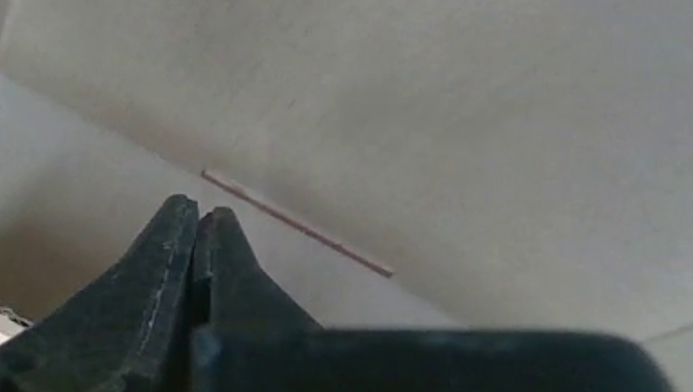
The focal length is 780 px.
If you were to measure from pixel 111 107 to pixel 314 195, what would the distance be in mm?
60

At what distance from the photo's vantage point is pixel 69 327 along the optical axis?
0.08m

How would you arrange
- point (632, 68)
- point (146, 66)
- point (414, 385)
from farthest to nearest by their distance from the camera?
1. point (146, 66)
2. point (632, 68)
3. point (414, 385)

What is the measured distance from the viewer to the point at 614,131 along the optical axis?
0.586ft

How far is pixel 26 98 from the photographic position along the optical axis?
205 millimetres

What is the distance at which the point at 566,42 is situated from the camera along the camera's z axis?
6.66 inches

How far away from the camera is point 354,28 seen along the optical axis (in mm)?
175

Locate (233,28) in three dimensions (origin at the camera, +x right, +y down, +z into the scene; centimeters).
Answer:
(-2.7, -4.0, 18.1)

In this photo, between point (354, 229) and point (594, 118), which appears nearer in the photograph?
point (594, 118)

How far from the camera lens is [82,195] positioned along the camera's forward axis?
0.21 meters

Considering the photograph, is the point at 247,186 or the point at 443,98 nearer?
the point at 443,98

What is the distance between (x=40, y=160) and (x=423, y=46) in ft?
0.36

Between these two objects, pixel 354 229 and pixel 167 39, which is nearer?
pixel 167 39

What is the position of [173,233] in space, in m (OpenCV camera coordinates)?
(-0.027, 0.006, 0.121)

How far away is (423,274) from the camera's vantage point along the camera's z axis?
21.4cm

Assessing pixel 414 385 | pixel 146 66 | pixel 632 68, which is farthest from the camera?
pixel 146 66

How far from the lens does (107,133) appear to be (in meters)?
0.21

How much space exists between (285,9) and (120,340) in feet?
0.36

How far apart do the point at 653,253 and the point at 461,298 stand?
1.90 inches

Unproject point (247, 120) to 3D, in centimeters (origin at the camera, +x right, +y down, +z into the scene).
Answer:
(-2.6, -1.9, 19.8)

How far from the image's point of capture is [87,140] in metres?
0.21

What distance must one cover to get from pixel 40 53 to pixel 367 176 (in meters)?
0.09
